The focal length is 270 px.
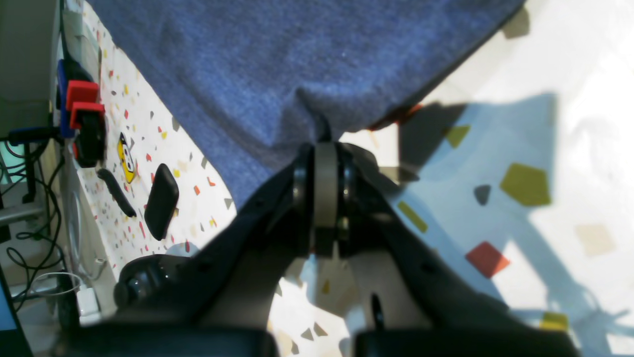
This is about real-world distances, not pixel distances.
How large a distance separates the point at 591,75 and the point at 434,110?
0.04m

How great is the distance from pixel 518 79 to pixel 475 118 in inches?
0.66

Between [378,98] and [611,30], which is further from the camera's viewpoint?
[378,98]

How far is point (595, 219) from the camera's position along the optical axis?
0.259ft

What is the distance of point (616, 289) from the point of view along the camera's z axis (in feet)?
0.26

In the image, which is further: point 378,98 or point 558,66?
point 378,98

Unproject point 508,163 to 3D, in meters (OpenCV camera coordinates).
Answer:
(0.065, -0.005, 0.090)

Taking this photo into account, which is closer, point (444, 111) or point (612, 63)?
point (612, 63)

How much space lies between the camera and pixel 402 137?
4.39 inches

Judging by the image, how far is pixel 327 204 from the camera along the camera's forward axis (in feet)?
0.30

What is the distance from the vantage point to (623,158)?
0.238ft

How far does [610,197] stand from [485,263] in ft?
0.14

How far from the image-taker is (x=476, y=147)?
95 mm

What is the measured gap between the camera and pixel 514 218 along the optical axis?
0.09m

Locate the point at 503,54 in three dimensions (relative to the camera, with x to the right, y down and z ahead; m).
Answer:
(0.060, -0.040, 0.085)

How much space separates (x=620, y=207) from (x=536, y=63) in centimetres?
4.9

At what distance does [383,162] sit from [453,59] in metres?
0.05

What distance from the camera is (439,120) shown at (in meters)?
0.10

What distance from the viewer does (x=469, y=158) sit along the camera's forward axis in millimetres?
98

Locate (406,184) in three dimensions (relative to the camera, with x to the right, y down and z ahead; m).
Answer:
(0.038, 0.002, 0.114)

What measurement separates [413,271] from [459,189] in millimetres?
54
